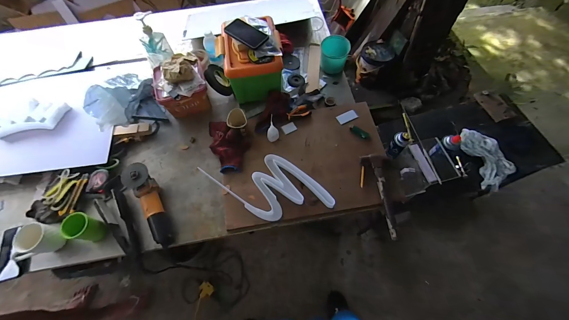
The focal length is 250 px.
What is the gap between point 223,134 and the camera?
2.910 ft

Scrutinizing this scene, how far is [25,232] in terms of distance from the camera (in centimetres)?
70.8

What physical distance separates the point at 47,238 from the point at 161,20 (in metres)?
1.06

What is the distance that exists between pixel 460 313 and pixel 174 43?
205.5 centimetres

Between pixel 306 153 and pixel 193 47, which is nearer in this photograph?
pixel 306 153

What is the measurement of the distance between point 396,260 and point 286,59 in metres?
1.21

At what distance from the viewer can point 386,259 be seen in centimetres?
140.3

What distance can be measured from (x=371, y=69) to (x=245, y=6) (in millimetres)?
880

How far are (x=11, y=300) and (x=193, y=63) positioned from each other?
1.64 meters

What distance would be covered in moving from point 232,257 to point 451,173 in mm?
1181

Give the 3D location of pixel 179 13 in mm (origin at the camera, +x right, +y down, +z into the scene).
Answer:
(-541, -755, 1267)

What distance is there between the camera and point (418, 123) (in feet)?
4.54

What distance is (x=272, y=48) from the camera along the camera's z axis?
0.88m

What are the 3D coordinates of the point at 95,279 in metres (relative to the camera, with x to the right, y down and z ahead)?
(-1.071, 0.674, 1.387)

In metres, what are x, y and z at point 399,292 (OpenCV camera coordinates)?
(0.629, 0.722, 1.341)

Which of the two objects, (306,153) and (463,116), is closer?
(306,153)

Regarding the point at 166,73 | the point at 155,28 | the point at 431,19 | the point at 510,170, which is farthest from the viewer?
the point at 431,19

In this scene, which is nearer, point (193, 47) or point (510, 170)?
point (510, 170)

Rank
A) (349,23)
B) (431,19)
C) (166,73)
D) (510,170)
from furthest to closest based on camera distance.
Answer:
(349,23), (431,19), (510,170), (166,73)

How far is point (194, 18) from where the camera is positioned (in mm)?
1235

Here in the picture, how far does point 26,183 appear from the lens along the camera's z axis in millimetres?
888

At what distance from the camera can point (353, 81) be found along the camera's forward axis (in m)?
1.85

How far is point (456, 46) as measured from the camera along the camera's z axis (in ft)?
6.92
